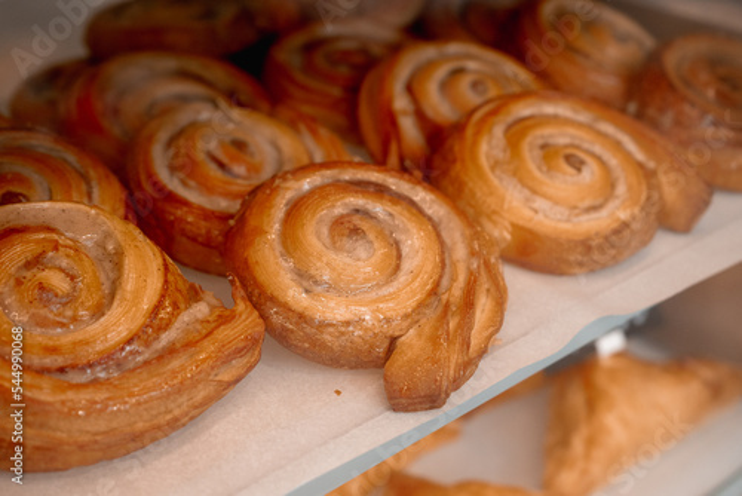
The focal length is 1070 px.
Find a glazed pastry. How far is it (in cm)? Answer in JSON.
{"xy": [370, 275], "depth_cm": 39.3}
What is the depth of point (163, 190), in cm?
42.2
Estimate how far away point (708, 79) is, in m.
0.524
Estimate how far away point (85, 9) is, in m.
0.483
